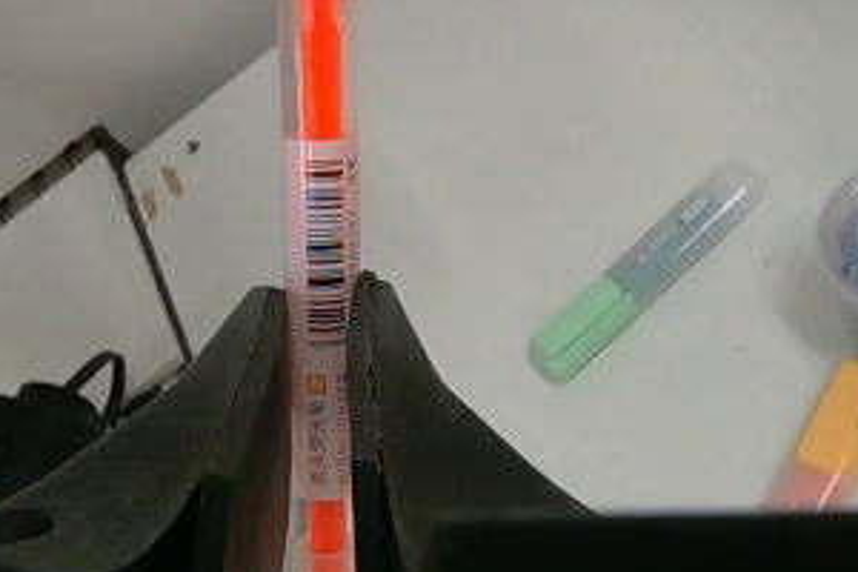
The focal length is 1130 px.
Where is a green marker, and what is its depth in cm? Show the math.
Position in the image: (719, 204)
Endpoints: (537, 369), (754, 174)
Size in pixels = √((754 − 537)² + (369 − 174)²) = 292 px
Actual size ≈ 12.2 cm
Distance from the camera = focal length × actual size ÷ size in pixels = 1130 × 12.2 ÷ 292 = 47.2 cm
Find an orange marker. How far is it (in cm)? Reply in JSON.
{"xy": [313, 10], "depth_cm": 13.9}
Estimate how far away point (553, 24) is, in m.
0.588
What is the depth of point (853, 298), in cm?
37.9
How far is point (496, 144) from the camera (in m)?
0.560
